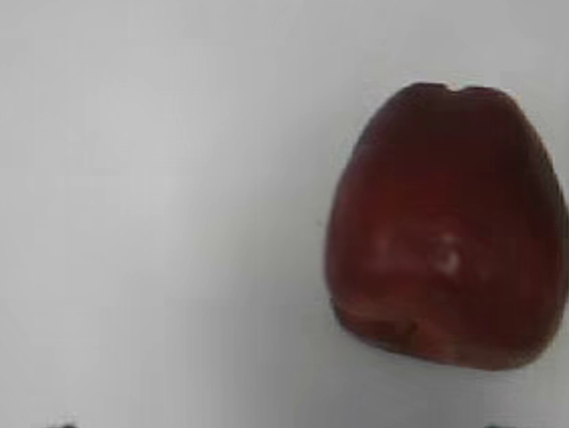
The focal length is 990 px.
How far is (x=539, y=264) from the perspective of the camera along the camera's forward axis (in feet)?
0.916

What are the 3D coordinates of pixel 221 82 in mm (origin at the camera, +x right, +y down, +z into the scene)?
(-21, -45, 337)

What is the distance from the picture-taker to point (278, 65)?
33.7cm

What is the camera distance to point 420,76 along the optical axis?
33.7 centimetres

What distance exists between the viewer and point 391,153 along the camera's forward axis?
288 millimetres

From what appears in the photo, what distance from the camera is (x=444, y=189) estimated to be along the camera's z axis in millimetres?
277

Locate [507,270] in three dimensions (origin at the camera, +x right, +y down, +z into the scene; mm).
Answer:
(61, 16, 273)

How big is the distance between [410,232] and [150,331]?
0.362ft

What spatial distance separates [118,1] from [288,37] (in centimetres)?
5.9

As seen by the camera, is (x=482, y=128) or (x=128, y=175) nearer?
(x=482, y=128)

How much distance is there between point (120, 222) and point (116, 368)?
5.0 centimetres

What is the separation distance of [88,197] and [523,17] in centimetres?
15.9

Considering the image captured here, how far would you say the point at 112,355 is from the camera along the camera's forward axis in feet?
1.110

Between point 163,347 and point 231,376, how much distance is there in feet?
0.084

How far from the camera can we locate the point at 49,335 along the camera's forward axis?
0.338 m

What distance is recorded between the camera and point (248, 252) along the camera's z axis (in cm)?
33.8

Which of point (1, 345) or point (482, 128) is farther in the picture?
point (1, 345)

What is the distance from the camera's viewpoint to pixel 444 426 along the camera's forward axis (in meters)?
0.339

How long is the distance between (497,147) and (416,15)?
0.227 ft

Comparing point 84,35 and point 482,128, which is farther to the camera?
point 84,35

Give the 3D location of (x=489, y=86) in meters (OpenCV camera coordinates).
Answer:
(0.069, -0.043, 0.337)
